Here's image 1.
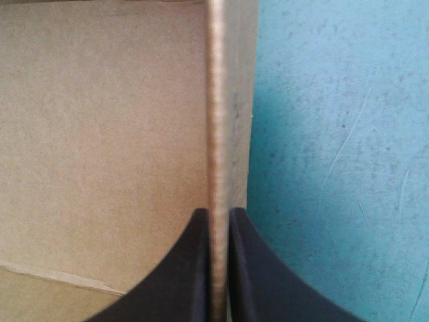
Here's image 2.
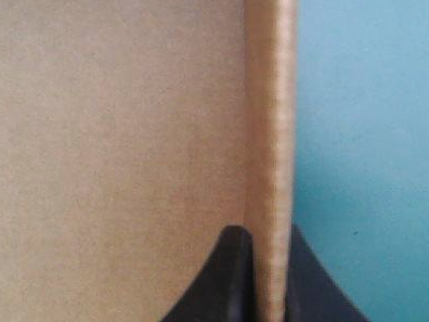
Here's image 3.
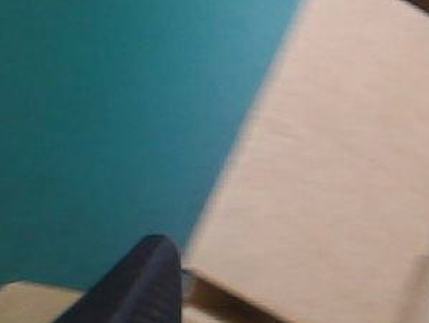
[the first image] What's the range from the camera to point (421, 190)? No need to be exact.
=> Estimated at 21cm.
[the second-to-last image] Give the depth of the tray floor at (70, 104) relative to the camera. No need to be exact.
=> It's roughly 18cm from the lens.
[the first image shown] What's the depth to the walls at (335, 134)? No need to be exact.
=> Approximately 23cm.
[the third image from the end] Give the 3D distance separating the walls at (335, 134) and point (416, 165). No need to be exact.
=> roughly 5cm
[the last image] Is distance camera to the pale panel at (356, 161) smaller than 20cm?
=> nope
